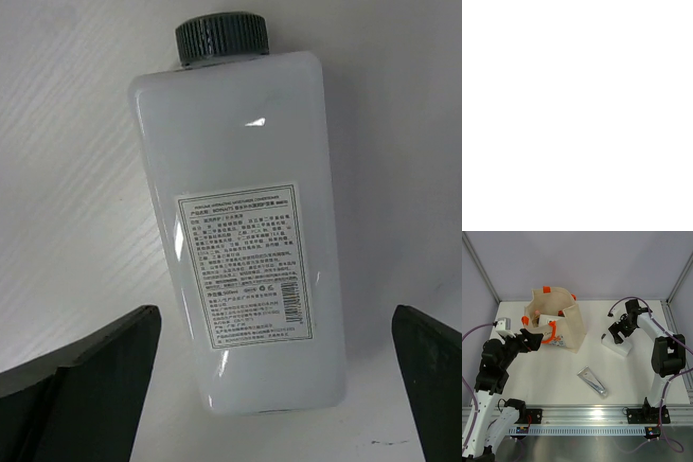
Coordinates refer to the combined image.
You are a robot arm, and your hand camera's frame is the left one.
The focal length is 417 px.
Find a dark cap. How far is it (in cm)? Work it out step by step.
Position in the image: (223, 36)
Opposite edges: (177, 45), (267, 30)
Apparent size = √((267 − 177)² + (45 − 30)²) = 91 px
Actual size ≈ 3.5 cm
Depth = focal length × actual size / apparent size = 417 × 3.5 / 91 = 16.0 cm
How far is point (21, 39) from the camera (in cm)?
18.8
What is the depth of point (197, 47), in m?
0.155
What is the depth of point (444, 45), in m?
0.184
